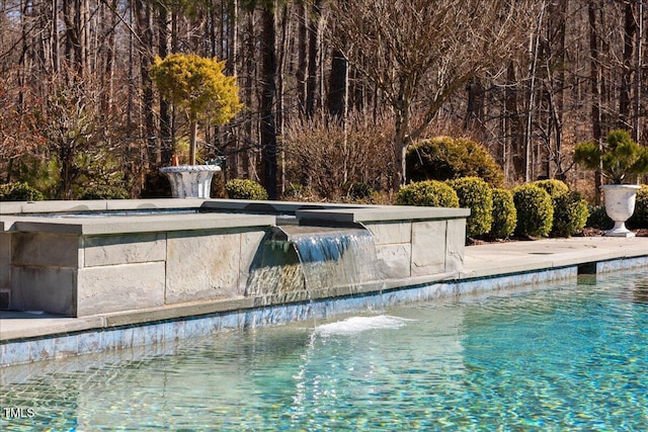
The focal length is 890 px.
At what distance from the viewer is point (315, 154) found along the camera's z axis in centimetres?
1911

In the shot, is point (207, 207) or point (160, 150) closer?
point (207, 207)

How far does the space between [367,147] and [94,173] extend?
5901 mm

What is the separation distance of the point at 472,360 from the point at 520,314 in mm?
2558

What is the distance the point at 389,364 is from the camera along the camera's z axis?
723cm

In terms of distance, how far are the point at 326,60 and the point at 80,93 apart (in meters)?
18.9

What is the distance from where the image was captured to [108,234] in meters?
7.38

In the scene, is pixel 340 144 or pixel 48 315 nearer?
pixel 48 315

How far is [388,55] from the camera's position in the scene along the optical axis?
57.0 ft

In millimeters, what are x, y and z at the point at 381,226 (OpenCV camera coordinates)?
(646, 114, 10094)

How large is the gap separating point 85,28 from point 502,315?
19732 millimetres

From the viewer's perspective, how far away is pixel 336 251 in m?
9.47

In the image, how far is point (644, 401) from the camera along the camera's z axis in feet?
20.6

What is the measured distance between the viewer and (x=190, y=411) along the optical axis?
18.9ft

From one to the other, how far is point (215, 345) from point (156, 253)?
96 centimetres

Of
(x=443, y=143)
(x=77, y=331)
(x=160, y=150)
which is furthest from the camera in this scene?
(x=160, y=150)

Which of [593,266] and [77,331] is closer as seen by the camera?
[77,331]

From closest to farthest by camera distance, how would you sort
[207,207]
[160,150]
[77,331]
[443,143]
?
[77,331] → [207,207] → [443,143] → [160,150]

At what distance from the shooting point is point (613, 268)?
44.9 ft

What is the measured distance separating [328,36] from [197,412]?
45.9ft

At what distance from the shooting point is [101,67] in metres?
32.6

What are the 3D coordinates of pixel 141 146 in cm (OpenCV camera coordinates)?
(-512, -196, 2503)

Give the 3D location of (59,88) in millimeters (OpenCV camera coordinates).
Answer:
(-5568, -2683, 18797)
